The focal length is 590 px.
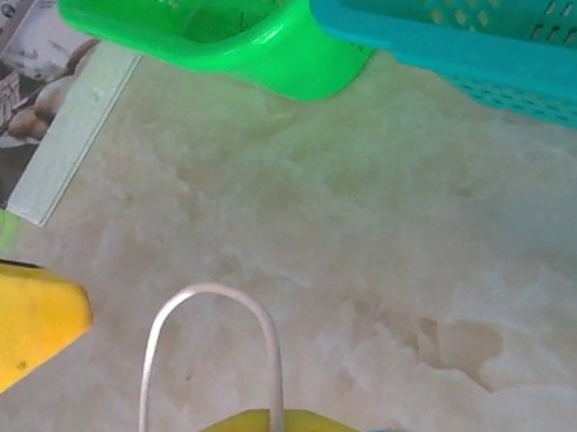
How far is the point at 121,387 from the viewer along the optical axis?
364 mm

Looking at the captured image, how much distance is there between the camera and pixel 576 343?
24.2cm

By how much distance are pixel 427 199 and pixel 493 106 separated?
0.057 metres

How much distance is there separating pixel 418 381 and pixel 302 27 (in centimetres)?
17.3

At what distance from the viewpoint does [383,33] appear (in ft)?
0.731

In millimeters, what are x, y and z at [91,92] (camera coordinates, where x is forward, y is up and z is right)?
(485, 102, -164)

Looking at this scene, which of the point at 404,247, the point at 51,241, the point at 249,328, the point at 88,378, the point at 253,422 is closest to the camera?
the point at 253,422

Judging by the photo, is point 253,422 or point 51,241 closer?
point 253,422

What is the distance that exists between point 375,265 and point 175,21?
0.291 meters

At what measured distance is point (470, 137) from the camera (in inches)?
12.11

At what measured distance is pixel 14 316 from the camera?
206 mm

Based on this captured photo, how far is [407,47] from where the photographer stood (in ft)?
0.703

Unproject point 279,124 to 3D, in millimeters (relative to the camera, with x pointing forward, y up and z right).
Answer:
(387, 60, -6)

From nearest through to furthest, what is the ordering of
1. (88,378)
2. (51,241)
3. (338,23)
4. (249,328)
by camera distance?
1. (338,23)
2. (249,328)
3. (88,378)
4. (51,241)

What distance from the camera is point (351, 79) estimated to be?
1.182ft

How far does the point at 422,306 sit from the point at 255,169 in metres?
0.149

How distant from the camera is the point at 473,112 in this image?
1.026 ft

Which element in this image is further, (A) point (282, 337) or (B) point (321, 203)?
(B) point (321, 203)

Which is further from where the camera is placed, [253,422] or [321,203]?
[321,203]

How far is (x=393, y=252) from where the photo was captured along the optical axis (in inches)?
11.96

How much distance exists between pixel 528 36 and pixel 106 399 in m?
0.321

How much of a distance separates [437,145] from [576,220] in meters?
0.082

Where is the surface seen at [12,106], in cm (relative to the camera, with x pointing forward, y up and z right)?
(52.1, 9.8, -24.7)
